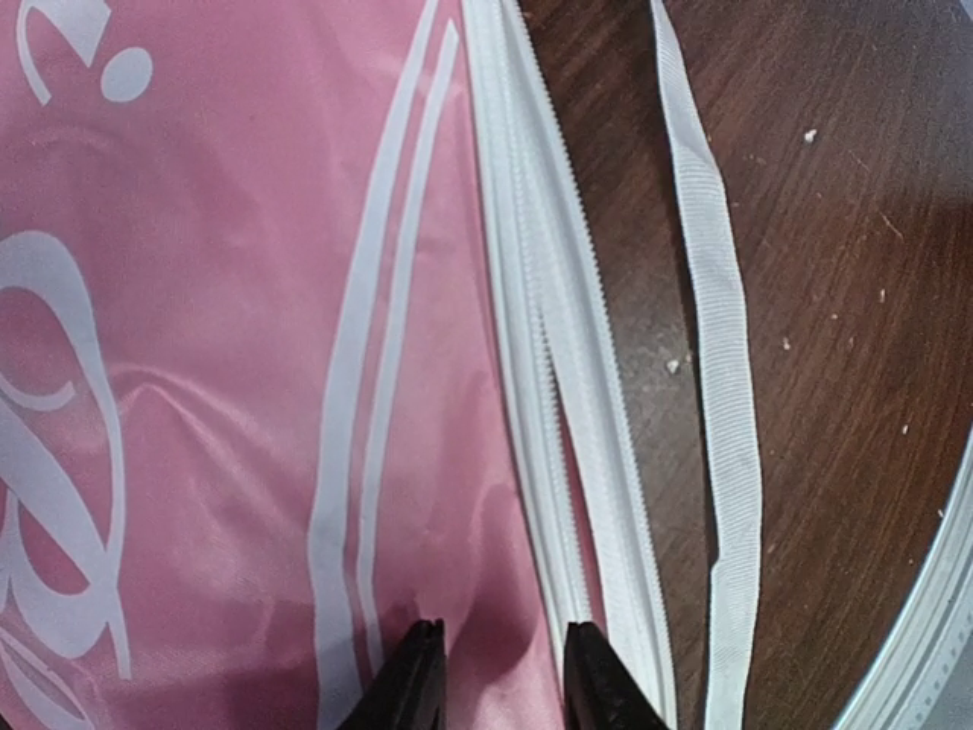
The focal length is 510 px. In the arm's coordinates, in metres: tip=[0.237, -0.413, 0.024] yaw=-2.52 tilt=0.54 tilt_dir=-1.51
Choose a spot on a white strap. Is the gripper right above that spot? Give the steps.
White strap: pixel (718, 288)
Where the gripper would land: (494, 631)
Gap right in the image ≈ 0.064 m
Gap up in the image ≈ 0.079 m
Image right, in the arm's axes = (cos(yaw), sin(yaw)) = (cos(-2.52), sin(-2.52)) = (-0.813, -0.582)
Image up, in the arm's axes = (-sin(yaw), cos(yaw)) = (0.582, -0.813)
Move = gap right × image right + gap up × image up = 0.064 × (-0.813, -0.582) + 0.079 × (0.582, -0.813) = (-0.006, -0.101) m
New position = tip + move = (0.237, -0.413) + (-0.006, -0.101) = (0.231, -0.514) m
Length of the move = √((-0.006)² + (-0.101)²) = 0.101 m
Lined up (within 0.02 m)? 0.101 ≥ 0.02, so no
